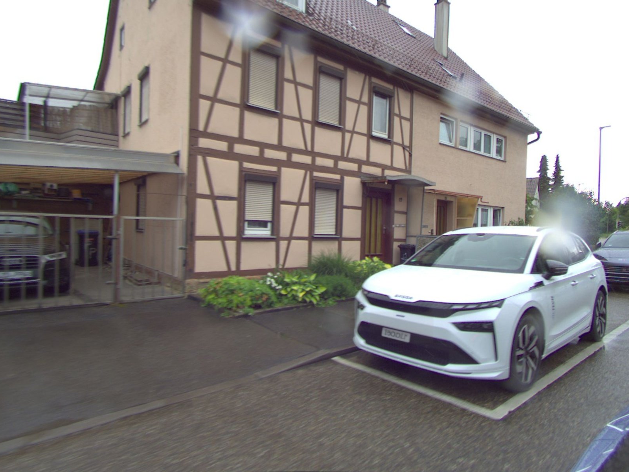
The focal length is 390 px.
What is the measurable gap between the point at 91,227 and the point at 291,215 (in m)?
6.93

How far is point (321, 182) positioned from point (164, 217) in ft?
12.4

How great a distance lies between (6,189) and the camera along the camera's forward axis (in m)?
10.8

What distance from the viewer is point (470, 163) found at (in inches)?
553

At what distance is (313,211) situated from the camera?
9592 millimetres

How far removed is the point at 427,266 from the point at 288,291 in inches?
128

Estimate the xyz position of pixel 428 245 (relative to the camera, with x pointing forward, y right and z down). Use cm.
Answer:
(550, 160, 13)

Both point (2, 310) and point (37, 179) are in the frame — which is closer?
point (2, 310)

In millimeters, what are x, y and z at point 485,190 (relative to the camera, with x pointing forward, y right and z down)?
(14950, 6476, -1672)

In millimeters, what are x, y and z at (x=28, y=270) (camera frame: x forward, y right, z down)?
(6618, -4938, 578)

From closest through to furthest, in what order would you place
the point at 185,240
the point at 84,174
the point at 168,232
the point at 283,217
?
the point at 185,240
the point at 168,232
the point at 283,217
the point at 84,174

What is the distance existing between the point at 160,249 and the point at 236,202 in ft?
7.02

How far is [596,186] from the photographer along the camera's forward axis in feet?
71.0

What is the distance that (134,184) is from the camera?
35.0 feet

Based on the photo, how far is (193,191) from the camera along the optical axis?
7.66m

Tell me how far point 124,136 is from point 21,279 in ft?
21.5

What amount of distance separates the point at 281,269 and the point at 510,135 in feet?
41.4

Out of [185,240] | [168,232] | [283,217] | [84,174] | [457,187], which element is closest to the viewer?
[185,240]

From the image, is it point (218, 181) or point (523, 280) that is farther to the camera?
point (218, 181)

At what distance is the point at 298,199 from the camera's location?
9337 millimetres

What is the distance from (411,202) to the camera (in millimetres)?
11894

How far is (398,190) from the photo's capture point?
11.6 meters

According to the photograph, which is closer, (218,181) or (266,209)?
(218,181)
